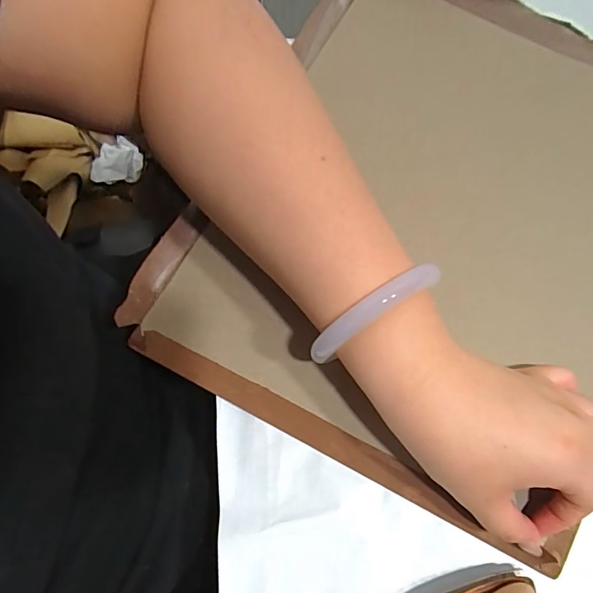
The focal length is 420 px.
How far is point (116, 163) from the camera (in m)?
0.66
